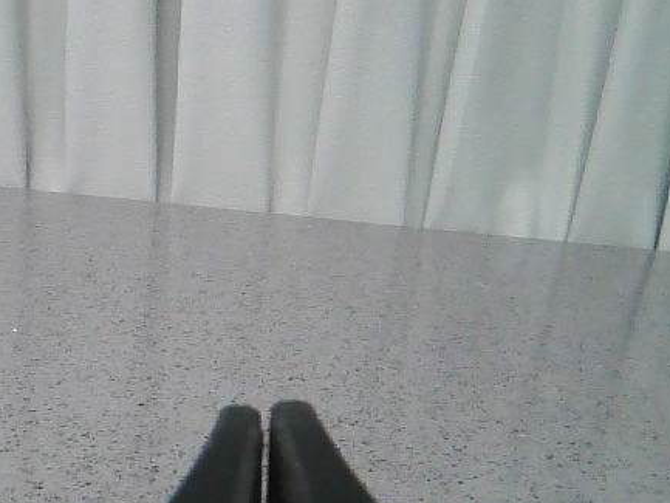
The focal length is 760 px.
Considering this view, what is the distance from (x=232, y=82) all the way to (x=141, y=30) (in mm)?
99

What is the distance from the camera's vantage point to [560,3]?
747 millimetres

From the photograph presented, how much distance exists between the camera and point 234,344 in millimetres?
464

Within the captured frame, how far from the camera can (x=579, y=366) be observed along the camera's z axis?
1.639 ft

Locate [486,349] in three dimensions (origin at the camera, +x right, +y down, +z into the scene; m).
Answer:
(0.098, 0.064, 0.509)

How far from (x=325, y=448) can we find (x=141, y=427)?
11.16 inches

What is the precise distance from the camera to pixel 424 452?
0.374m

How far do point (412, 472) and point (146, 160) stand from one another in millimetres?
498

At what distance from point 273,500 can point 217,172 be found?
685mm

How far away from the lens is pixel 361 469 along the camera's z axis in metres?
0.353

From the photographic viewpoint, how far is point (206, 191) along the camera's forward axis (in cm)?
76.8

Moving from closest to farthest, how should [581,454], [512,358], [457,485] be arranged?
1. [457,485]
2. [581,454]
3. [512,358]

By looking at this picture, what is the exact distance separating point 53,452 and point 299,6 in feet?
1.731

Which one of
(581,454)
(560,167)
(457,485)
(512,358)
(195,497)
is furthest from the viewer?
(560,167)

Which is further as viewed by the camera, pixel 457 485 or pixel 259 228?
pixel 259 228

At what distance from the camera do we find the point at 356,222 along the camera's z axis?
78.1 cm

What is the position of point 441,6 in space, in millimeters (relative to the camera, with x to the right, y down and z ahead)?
(100, -234, 747)

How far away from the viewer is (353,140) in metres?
0.759

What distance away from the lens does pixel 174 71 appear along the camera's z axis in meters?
0.741

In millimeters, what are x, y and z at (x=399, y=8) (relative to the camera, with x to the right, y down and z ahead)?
(60, -228, 730)

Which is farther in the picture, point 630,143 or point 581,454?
point 630,143

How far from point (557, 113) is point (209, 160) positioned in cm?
34.8

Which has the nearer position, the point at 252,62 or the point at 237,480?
the point at 237,480
